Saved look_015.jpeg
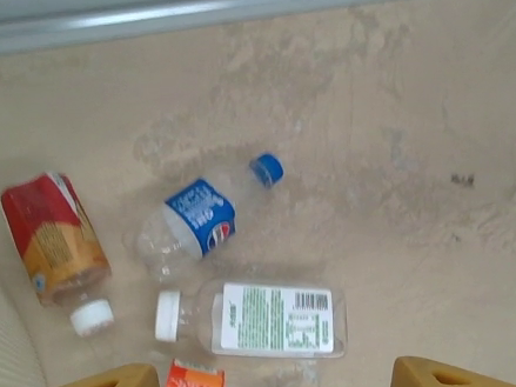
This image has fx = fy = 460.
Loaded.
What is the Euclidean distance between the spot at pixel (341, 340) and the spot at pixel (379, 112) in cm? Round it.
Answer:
28
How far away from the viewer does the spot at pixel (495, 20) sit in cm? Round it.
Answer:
64
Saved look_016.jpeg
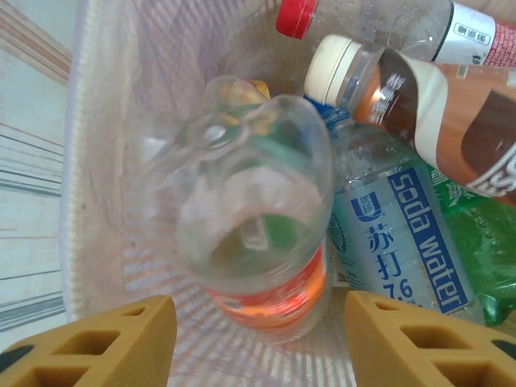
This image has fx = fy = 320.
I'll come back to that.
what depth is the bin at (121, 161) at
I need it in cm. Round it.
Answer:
12
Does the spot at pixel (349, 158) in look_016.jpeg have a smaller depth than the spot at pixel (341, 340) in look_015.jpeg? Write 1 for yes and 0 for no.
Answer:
1
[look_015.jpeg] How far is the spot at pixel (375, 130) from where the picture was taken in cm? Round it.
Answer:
52
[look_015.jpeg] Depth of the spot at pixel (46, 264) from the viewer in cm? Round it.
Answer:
35
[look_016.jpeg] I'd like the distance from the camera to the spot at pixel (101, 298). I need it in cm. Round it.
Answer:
10
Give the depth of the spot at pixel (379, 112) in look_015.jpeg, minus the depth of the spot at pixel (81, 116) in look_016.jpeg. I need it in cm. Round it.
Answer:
44
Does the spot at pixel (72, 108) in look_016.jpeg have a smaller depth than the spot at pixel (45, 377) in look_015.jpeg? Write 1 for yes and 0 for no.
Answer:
1
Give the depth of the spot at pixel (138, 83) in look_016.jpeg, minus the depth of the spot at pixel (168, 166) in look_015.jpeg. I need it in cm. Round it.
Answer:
-34
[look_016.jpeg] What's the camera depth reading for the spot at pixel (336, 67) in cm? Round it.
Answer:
14
